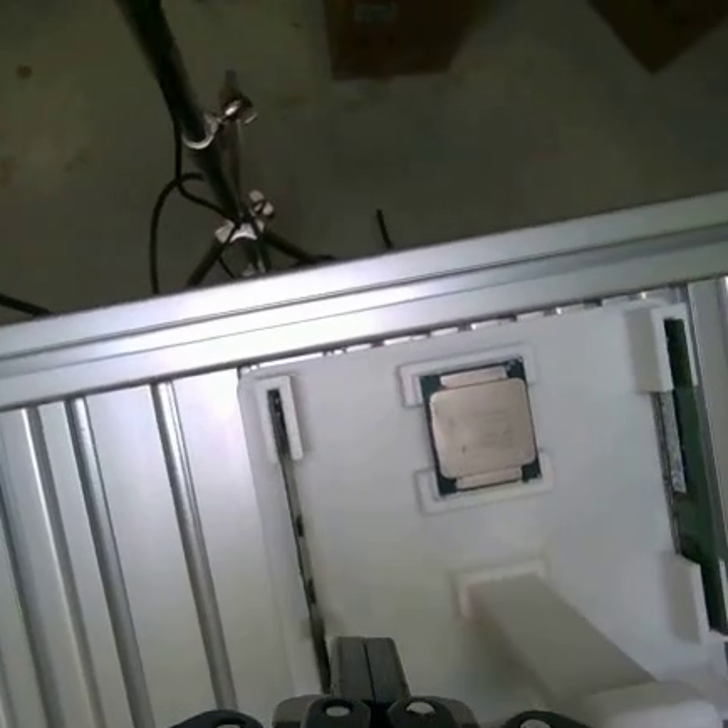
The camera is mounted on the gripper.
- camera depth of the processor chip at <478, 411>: 278 mm
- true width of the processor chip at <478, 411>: 43 mm
